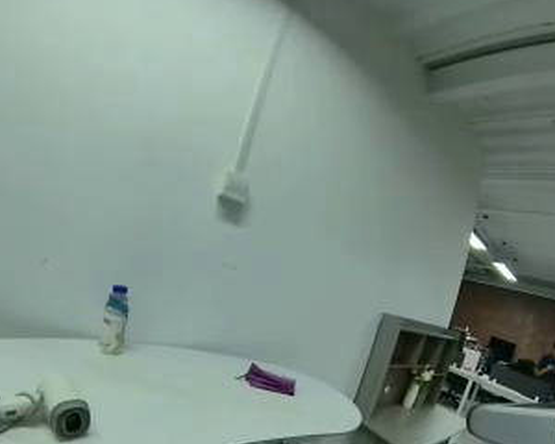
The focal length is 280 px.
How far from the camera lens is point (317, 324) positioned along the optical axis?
4.092 ft

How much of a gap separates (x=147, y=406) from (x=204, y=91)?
3.287 ft

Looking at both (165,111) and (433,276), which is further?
(433,276)

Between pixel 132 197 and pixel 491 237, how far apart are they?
545.8 centimetres

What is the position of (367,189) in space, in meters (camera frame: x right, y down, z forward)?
(0.452, -0.176, 1.433)

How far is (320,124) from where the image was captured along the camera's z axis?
50.32 inches

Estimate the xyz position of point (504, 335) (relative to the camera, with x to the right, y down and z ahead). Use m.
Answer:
(4.860, 2.080, 4.604)

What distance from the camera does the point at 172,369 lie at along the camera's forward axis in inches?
28.29

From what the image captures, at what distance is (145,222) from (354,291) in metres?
1.03

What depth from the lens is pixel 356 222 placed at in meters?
1.39

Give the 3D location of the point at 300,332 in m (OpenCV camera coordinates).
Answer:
(0.107, 0.494, 1.196)

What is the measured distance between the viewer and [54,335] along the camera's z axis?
0.69 m

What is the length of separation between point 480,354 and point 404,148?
3.77 meters

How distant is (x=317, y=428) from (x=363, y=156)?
4.099ft

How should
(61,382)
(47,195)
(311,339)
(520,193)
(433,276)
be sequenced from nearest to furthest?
(61,382)
(47,195)
(311,339)
(433,276)
(520,193)

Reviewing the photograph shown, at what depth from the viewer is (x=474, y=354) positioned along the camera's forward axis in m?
3.40

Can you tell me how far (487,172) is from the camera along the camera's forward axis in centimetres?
275.4

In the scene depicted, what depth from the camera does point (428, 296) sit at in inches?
71.35

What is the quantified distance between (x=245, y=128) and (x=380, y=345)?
1.32 metres

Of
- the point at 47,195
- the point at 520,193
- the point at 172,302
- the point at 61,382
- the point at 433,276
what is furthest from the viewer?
the point at 520,193

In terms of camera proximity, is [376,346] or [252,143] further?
[376,346]

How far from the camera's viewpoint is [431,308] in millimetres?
1848

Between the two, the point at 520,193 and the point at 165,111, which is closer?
the point at 165,111
